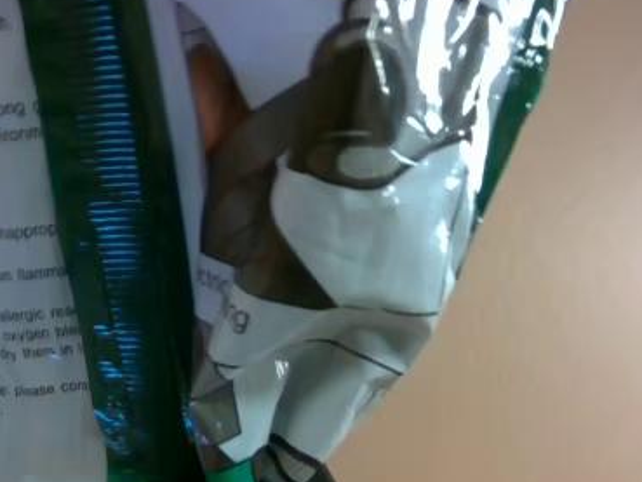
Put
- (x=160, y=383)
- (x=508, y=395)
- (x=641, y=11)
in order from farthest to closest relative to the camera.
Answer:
(x=641, y=11), (x=508, y=395), (x=160, y=383)

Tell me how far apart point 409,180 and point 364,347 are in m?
0.020

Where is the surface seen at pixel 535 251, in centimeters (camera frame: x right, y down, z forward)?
(13.9, 0.7, 38.9)

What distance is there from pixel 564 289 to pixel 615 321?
0.186ft

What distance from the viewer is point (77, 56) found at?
7.4 cm

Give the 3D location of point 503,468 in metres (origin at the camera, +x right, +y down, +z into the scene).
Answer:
(0.116, 0.146, 0.371)

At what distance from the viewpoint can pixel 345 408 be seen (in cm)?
7.0

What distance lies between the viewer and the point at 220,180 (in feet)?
0.217

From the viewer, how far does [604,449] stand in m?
0.417

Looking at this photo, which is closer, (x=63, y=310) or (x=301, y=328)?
(x=301, y=328)

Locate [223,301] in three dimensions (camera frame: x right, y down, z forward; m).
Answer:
(-0.011, 0.007, 0.065)

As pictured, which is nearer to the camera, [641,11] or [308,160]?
[308,160]

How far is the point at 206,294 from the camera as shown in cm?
6.7

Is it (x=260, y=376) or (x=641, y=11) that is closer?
(x=260, y=376)

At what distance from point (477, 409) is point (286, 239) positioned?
33.2 centimetres

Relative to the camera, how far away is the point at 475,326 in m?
0.362

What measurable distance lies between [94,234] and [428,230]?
47 mm

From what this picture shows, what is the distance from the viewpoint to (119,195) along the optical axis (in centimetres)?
7.8

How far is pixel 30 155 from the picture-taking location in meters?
0.079

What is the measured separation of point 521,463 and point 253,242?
372mm

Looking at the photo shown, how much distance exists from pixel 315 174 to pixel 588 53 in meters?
0.414

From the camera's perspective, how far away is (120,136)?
0.076 m

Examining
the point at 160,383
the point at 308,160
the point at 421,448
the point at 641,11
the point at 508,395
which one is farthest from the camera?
the point at 641,11
